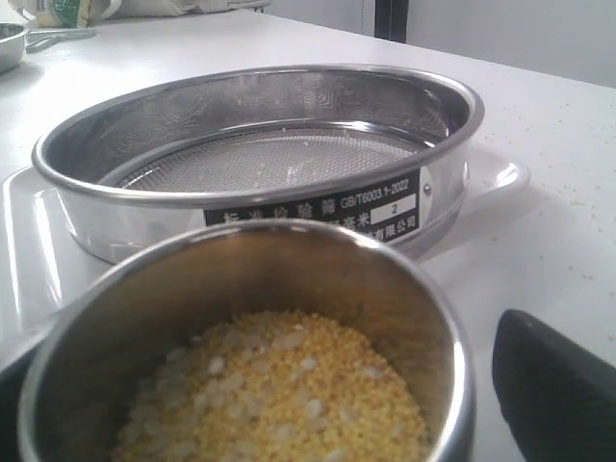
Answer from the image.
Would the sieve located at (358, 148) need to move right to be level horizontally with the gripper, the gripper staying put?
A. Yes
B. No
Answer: B
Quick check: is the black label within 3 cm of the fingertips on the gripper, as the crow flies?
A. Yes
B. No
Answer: B
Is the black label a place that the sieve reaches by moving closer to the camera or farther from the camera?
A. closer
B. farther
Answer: A
